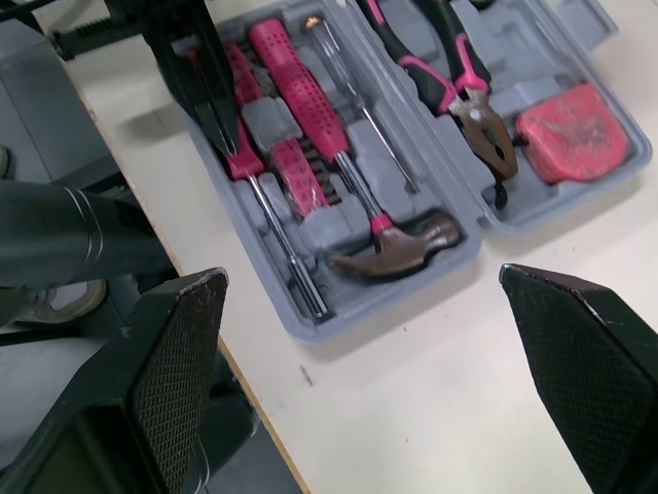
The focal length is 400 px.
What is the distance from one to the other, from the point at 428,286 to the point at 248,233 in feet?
0.343

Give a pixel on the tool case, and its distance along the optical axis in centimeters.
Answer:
(331, 323), 20.9 centimeters

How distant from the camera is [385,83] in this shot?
0.248 meters

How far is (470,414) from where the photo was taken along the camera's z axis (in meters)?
0.216

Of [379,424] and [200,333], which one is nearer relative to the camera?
[200,333]

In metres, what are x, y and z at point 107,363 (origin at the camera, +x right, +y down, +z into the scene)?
(-0.034, 0.018, 0.060)

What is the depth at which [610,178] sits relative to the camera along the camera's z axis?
23.7 centimetres

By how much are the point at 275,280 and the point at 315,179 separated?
62 mm

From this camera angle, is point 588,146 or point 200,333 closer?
point 200,333

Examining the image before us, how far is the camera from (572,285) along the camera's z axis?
0.256 ft

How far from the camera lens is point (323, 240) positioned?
0.221 m

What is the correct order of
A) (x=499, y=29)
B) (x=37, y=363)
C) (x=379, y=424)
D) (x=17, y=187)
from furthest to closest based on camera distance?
1. (x=37, y=363)
2. (x=17, y=187)
3. (x=499, y=29)
4. (x=379, y=424)

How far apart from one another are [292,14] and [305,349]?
207 millimetres

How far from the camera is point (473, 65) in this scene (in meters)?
0.255

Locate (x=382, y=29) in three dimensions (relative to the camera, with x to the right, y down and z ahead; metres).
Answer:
(0.034, -0.141, 0.261)

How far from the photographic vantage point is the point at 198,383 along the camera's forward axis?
0.081 metres

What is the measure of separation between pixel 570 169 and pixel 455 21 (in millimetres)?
121

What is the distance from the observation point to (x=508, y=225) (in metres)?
0.228
